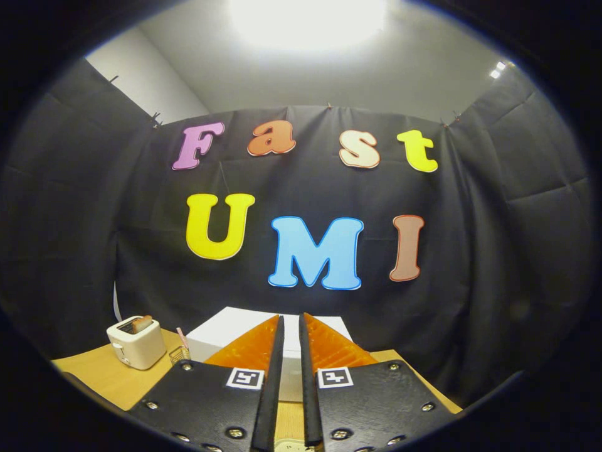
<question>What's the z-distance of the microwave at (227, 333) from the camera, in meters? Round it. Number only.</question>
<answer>0.43</answer>
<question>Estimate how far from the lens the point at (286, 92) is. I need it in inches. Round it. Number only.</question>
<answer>71</answer>
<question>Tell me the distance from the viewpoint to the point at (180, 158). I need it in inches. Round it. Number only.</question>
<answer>35</answer>
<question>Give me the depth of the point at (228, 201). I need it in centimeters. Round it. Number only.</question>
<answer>81</answer>
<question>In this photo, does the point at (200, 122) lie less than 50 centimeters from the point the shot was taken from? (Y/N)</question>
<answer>N.</answer>
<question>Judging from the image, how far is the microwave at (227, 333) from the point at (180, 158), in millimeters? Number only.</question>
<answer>949</answer>
